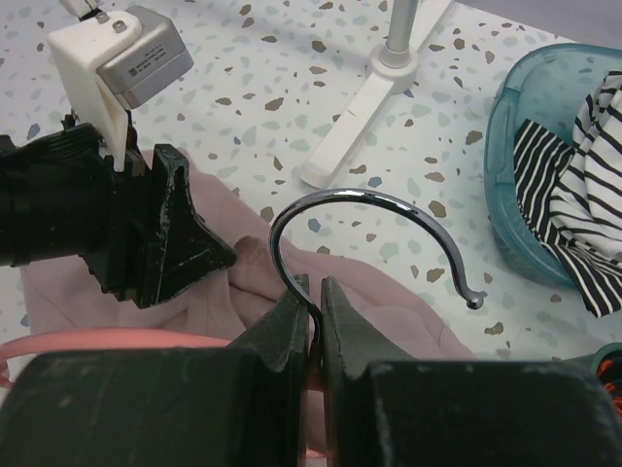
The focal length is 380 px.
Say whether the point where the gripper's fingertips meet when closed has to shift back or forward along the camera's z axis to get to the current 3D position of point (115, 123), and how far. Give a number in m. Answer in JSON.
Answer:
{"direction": "forward", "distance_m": 0.034}

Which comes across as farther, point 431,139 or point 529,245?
point 431,139

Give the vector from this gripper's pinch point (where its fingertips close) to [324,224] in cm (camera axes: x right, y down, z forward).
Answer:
(0.7, -3.3, 24.1)

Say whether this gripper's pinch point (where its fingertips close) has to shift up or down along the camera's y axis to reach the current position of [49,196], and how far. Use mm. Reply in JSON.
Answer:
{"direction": "up", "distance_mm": 39}

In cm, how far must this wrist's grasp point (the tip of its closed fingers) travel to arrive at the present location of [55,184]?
14.5

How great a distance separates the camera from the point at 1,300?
0.358 metres

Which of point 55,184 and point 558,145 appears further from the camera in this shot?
point 558,145

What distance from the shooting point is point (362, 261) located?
37.7 cm

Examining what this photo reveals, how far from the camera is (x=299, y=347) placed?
8.0 centimetres

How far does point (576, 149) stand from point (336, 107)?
0.258 metres

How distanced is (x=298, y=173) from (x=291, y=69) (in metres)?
0.143

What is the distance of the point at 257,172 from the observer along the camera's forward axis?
16.09 inches

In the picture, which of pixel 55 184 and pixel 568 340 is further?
pixel 568 340

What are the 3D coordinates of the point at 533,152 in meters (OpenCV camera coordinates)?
(0.227, -0.092, 0.402)

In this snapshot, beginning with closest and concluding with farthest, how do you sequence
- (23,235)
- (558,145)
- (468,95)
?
(23,235), (558,145), (468,95)

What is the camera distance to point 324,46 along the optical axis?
1.545 ft

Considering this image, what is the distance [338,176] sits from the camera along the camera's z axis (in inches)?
16.09

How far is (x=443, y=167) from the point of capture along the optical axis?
0.415 meters

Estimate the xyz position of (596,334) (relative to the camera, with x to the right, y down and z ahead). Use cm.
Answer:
(26.2, 8.9, 35.6)

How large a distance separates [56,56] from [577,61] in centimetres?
43.4

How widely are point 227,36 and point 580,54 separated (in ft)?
1.284

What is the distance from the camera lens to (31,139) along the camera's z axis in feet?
1.373

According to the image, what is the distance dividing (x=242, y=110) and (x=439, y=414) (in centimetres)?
44.8

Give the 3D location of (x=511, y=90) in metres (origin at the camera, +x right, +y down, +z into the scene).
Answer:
(0.178, -0.136, 0.349)

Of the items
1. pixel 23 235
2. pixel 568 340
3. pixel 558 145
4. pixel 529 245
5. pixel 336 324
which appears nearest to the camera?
pixel 336 324

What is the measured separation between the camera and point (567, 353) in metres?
0.349

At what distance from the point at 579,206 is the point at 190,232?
35.9 cm
